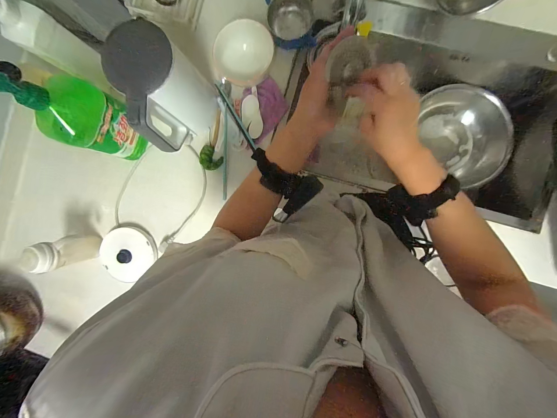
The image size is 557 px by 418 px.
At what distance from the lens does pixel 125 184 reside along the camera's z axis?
67.1cm

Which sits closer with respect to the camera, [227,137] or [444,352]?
[444,352]

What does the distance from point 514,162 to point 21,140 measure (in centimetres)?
140.9

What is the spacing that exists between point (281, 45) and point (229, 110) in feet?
0.653

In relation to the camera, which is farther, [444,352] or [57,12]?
[57,12]

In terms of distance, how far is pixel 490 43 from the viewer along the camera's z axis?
2.005 ft

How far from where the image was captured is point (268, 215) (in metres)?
0.375

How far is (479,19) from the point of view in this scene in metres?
0.589

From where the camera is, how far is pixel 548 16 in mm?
560

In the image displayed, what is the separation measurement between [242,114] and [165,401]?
58.5cm

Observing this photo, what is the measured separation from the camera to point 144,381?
0.460ft

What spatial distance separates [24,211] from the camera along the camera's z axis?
2.449 ft

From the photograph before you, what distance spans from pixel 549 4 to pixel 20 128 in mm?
1362

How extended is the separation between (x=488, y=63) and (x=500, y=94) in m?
0.089

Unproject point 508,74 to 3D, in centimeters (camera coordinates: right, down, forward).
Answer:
(59.2, -34.6, 62.8)

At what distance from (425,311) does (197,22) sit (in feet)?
2.642

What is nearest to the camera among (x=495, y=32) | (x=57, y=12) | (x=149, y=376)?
(x=149, y=376)

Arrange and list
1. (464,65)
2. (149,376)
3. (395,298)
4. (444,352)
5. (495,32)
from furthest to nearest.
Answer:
(464,65) > (495,32) > (395,298) > (444,352) > (149,376)

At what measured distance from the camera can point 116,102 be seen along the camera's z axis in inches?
20.74

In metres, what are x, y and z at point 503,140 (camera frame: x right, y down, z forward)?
(0.637, -0.193, 0.693)

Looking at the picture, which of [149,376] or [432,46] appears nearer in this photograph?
[149,376]

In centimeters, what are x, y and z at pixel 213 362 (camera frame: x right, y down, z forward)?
(-4.1, 9.7, 15.5)

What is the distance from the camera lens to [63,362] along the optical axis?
0.138 meters
